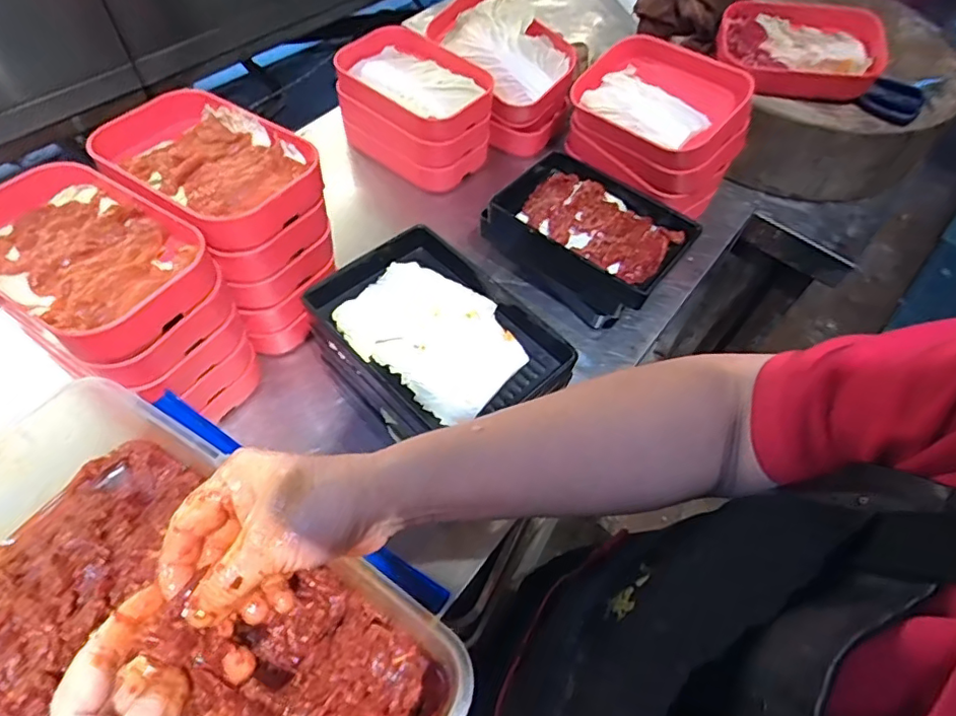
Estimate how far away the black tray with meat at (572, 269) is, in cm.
61.5
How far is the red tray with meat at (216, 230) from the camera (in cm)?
49.6
